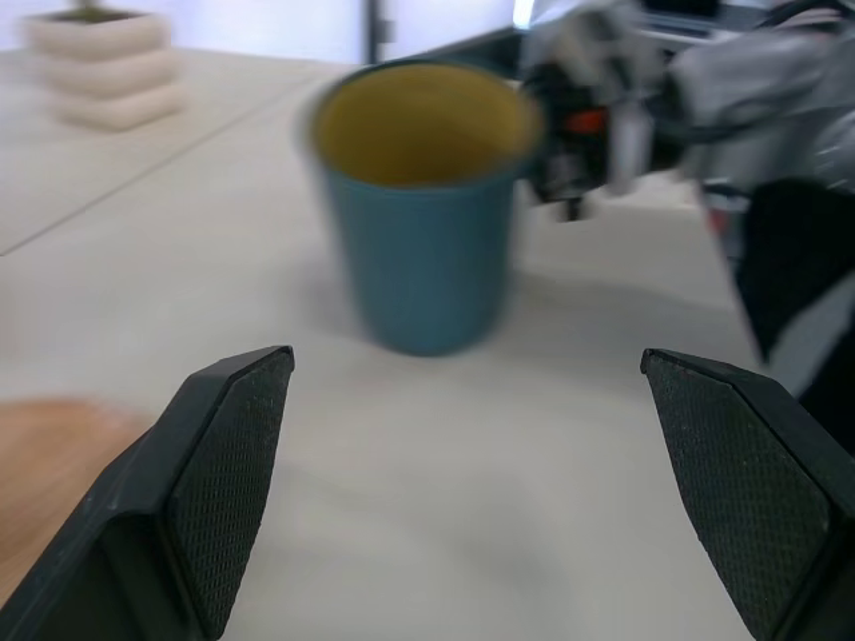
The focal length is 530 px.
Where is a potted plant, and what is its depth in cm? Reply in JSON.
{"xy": [108, 66], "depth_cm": 42.5}
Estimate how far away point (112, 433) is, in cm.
17.9
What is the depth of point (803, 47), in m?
0.228
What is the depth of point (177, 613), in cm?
6.3
